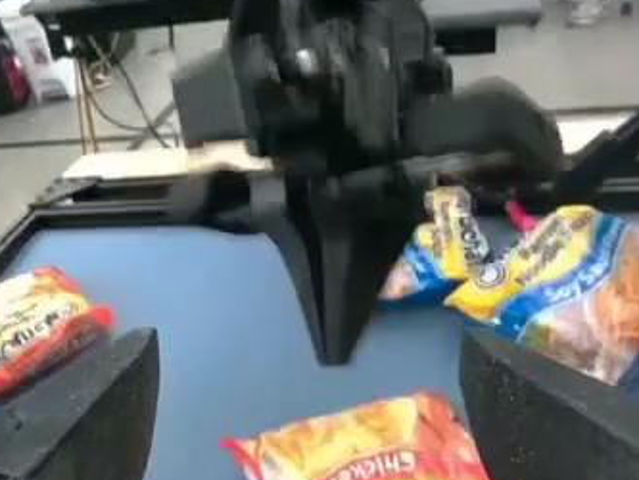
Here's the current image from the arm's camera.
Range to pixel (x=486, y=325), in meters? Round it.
0.39
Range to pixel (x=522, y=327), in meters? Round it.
0.37
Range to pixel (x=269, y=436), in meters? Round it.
0.33
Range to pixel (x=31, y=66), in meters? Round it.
3.70
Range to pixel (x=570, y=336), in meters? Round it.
0.36
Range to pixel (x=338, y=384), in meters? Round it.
0.39
